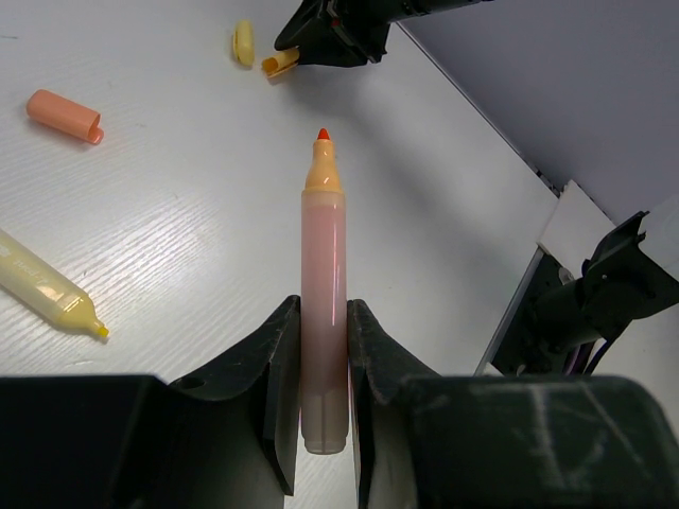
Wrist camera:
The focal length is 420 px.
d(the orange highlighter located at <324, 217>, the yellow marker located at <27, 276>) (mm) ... 207
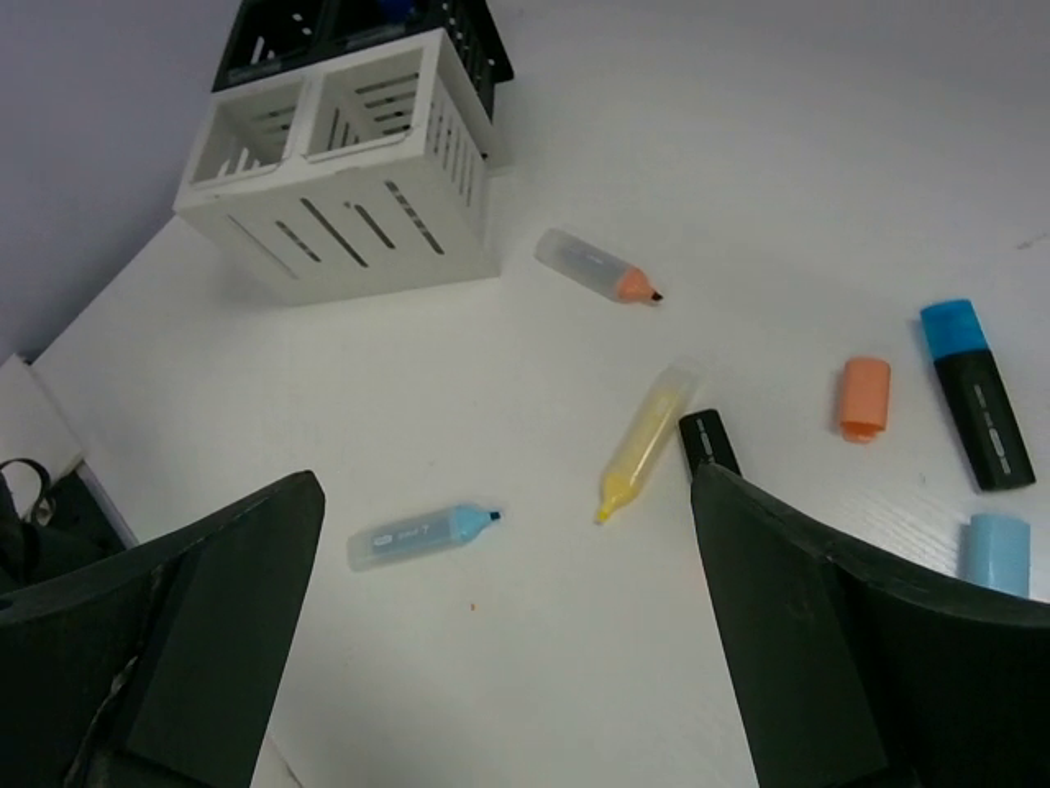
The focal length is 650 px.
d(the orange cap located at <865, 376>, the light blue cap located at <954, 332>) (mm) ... 53
